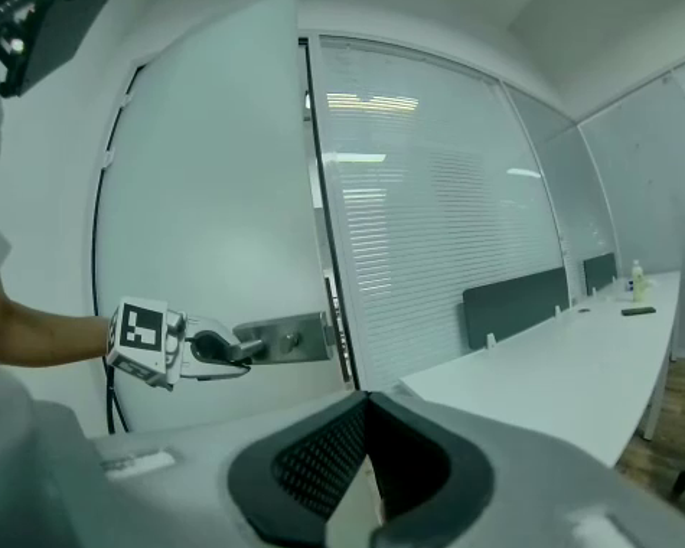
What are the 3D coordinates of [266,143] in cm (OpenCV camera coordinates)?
(-27.3, -44.9, 68.4)

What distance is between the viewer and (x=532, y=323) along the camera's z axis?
72.3 centimetres

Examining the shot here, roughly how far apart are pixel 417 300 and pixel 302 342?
1.648 feet

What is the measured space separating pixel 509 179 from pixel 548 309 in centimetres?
66.5

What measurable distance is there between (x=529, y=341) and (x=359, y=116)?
1.087m

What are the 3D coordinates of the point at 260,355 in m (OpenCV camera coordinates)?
(-0.136, 0.131, 0.336)

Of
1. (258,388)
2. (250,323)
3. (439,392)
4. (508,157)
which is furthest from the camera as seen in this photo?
(508,157)

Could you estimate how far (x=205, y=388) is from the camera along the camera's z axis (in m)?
0.578

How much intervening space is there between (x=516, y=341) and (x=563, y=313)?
0.439 metres

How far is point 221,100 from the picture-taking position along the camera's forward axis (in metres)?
0.672

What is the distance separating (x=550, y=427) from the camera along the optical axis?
229 mm

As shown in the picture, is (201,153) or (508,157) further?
(508,157)

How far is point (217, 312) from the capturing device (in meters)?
0.611

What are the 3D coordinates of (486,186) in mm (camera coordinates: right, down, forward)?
(632, -399, 805)

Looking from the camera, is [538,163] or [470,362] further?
[538,163]

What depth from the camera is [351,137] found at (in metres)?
0.727

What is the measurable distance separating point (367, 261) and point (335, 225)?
0.152m

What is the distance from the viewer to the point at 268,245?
0.655 m

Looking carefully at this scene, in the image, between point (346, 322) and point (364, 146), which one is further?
point (364, 146)

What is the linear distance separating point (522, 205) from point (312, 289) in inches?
41.73

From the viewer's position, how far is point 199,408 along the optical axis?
56.6cm

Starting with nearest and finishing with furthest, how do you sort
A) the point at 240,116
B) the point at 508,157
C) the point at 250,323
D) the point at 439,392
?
the point at 250,323, the point at 439,392, the point at 240,116, the point at 508,157

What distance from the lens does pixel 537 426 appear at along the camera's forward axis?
9.84 inches
